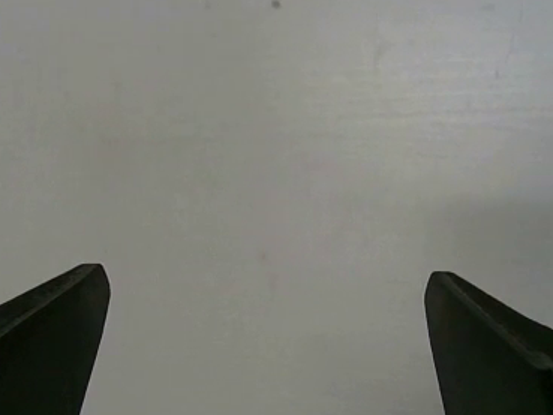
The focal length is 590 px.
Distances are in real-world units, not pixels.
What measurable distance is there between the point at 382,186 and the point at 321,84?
8.3 centimetres

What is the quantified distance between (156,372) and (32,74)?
0.280 m

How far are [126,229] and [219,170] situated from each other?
0.323 ft

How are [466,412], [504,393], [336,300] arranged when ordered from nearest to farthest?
[504,393]
[466,412]
[336,300]

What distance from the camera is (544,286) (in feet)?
1.149

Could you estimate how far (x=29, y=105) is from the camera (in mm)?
521

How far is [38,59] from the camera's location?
1.694 feet

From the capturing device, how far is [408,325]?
0.384 meters

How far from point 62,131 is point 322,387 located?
30.4cm

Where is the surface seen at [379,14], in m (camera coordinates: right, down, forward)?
(0.069, -0.128, 0.391)

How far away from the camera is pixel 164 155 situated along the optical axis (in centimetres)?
46.3

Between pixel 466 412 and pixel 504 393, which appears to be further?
pixel 466 412

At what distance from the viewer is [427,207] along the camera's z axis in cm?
37.9

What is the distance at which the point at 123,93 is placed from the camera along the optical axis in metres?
0.479

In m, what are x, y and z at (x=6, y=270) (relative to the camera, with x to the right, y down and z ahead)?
(-0.245, 0.057, 0.535)

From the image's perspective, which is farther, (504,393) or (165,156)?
(165,156)

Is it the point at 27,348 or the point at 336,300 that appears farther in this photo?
the point at 336,300

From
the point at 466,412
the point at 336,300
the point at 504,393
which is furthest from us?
the point at 336,300

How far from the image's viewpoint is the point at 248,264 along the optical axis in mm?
433

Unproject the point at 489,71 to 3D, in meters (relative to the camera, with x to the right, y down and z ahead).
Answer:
(0.132, -0.085, 0.362)

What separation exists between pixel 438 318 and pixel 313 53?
0.304 metres

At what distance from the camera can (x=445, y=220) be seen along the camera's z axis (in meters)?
0.374

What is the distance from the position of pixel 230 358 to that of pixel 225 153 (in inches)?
6.06
